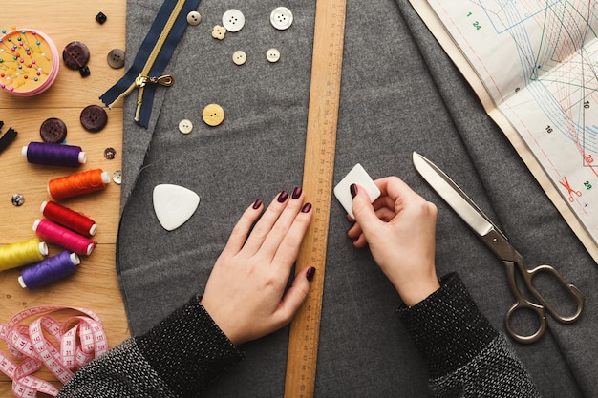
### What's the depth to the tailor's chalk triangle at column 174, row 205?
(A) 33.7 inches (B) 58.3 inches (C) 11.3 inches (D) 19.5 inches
(A) 33.7 inches

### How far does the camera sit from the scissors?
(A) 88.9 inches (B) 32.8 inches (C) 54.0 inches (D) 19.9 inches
(B) 32.8 inches

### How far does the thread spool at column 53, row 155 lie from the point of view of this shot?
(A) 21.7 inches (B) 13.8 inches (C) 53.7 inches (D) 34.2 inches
(D) 34.2 inches

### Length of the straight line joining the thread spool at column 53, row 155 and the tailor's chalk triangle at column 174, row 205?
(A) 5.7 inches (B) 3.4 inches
(A) 5.7 inches

